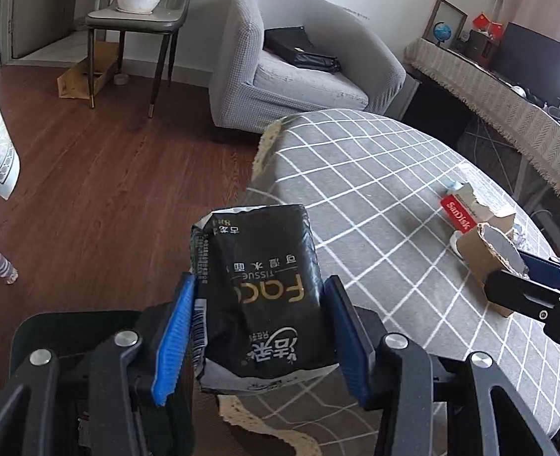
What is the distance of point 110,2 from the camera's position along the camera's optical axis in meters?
1.113

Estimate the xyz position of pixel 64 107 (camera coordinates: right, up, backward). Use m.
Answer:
(-0.974, 0.529, -1.052)

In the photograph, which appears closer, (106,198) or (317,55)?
(106,198)

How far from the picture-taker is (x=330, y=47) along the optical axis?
124.2cm

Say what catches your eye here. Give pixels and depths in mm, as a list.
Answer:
- black tissue pack (262, 292): 108 mm
- dark bin (63, 336): 339 mm

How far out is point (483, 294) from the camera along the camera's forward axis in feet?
0.730

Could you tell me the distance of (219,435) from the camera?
0.499 meters

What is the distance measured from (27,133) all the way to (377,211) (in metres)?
1.297

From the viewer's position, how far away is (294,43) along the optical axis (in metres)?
1.160

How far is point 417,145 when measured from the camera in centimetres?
41.8

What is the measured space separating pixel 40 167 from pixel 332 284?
1.088 m

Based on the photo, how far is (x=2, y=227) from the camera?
0.596 metres

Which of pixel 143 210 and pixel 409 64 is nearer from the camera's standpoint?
pixel 143 210

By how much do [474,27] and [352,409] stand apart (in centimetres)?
209.3

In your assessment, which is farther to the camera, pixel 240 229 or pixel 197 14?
pixel 197 14

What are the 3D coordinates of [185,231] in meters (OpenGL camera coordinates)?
(-0.267, -0.011, -0.837)

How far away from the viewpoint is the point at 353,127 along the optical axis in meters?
0.364

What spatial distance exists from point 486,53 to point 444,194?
1709 millimetres
